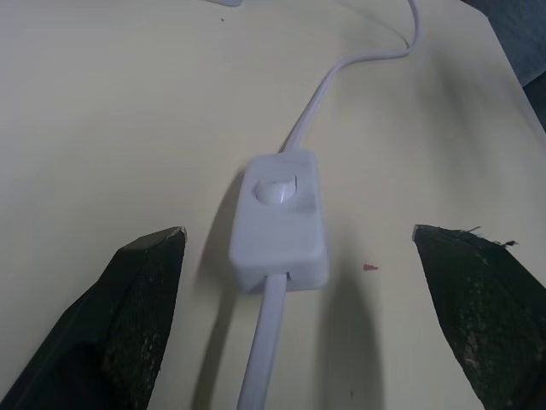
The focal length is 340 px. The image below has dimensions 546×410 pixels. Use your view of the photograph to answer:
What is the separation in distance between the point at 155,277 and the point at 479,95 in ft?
0.997

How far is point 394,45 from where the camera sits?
0.906ft

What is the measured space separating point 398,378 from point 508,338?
0.052 m

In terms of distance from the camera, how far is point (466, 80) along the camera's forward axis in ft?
0.940

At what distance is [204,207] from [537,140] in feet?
0.936

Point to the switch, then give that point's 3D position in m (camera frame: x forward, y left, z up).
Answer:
(280, 219), at (0.095, -0.002, -0.004)

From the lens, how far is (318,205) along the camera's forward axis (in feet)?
0.320

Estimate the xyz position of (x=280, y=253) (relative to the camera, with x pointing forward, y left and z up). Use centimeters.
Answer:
(8.7, -0.2, -1.2)

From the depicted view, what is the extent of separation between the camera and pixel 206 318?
100mm

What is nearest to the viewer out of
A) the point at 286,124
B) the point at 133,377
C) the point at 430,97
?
the point at 133,377

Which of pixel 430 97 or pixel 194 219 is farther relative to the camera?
pixel 430 97

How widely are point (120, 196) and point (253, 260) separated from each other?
57mm

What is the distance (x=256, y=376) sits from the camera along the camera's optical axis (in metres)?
0.071

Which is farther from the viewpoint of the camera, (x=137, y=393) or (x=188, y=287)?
(x=188, y=287)

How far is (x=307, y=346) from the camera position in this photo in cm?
10.4

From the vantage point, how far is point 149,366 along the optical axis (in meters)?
0.072

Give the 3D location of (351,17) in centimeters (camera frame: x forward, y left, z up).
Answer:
(28.1, -6.7, 16.0)

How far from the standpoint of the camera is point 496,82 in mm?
315
